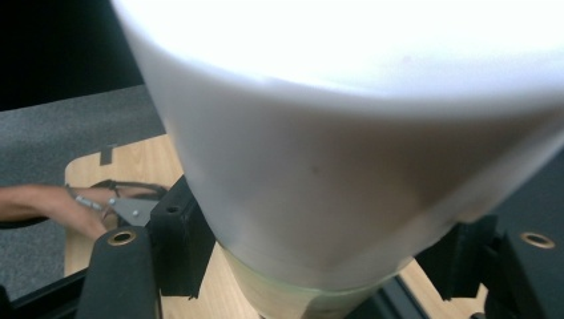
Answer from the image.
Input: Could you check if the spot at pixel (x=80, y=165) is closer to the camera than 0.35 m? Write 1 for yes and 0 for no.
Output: 0
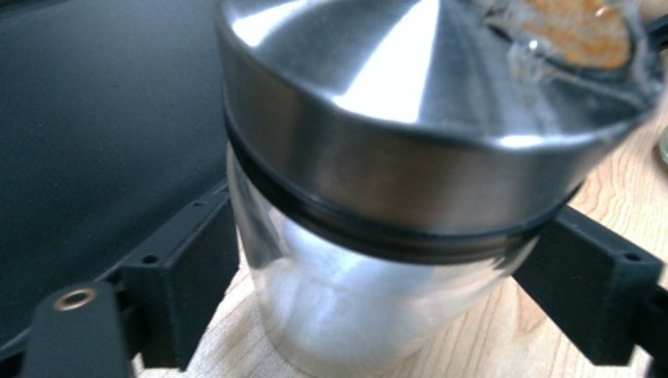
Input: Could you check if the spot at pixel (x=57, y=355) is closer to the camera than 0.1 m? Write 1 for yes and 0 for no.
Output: 1
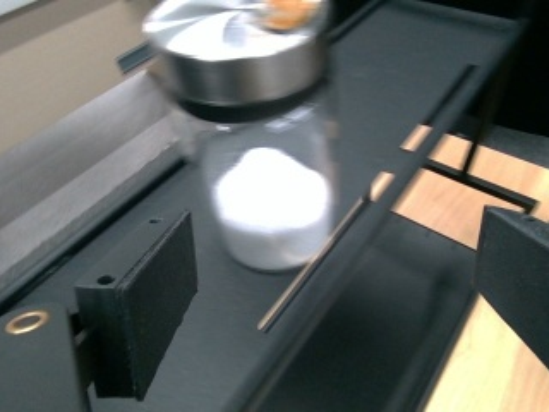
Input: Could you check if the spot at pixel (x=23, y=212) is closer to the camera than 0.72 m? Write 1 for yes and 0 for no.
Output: 0
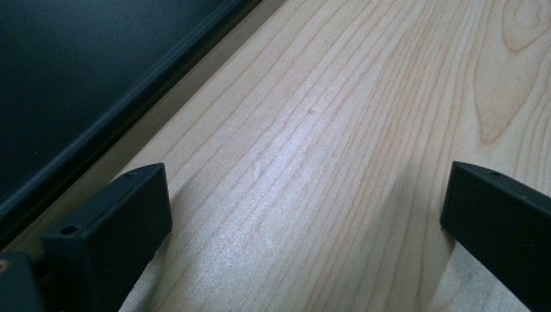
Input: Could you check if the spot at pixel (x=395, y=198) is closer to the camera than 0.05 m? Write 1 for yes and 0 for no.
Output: 0
